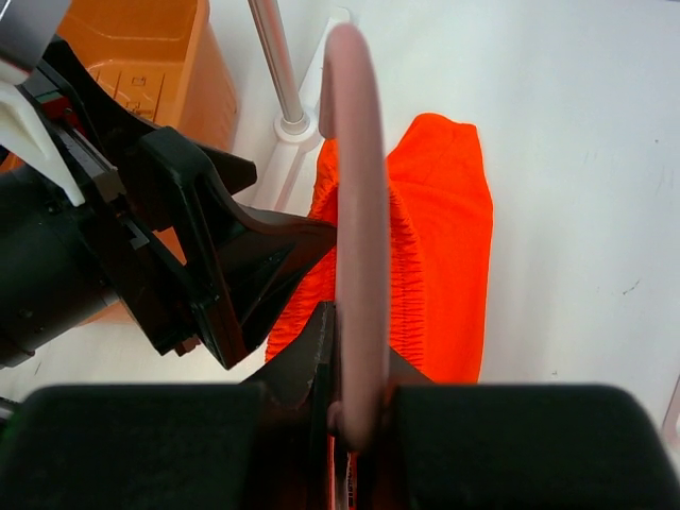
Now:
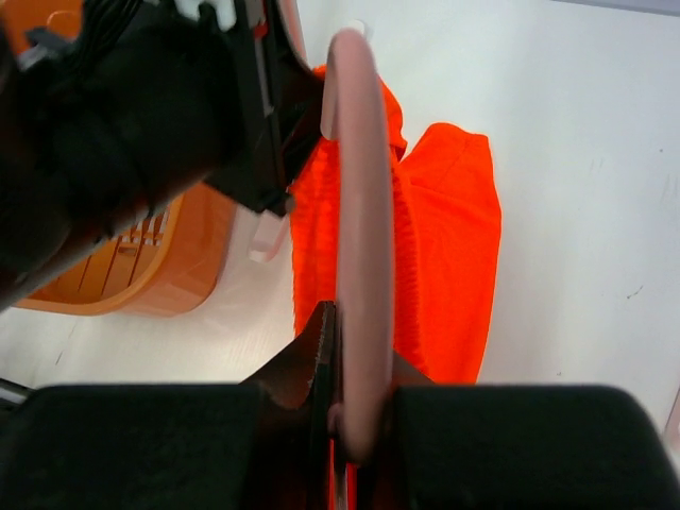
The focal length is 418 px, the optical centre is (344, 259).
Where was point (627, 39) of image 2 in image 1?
[621, 25]
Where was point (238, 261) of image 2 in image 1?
hidden
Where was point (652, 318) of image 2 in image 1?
[649, 313]
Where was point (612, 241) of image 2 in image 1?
[608, 235]
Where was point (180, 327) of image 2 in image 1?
hidden
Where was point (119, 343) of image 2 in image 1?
[101, 351]
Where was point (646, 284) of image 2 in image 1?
[642, 279]
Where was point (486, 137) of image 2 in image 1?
[474, 127]
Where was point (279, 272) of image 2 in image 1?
hidden
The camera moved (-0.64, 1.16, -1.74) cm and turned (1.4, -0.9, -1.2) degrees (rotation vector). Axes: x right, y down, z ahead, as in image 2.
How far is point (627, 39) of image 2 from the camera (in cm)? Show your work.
In image 1: (621, 25)
Lens distortion: small
Without the rotation = (621, 25) rotated by (-1.4, 0.9, 1.2) degrees = (632, 42)
Parallax in x = 632 − 627 = 5 px, too small to triangulate
Depth by eye ≈ 56.3 cm
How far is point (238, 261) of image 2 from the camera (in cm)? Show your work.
In image 1: hidden, so can't triangulate
Depth by eye ≈ 52.3 cm
